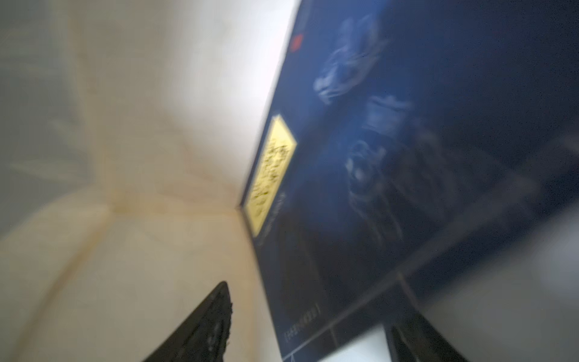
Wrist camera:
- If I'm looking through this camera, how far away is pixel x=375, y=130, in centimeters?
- About 8.4 cm.
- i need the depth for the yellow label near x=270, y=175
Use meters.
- Close to 0.157 m.
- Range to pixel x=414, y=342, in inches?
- It's about 2.7 in away.
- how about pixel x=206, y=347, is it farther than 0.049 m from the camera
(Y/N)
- Y
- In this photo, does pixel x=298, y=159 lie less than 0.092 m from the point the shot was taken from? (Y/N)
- N
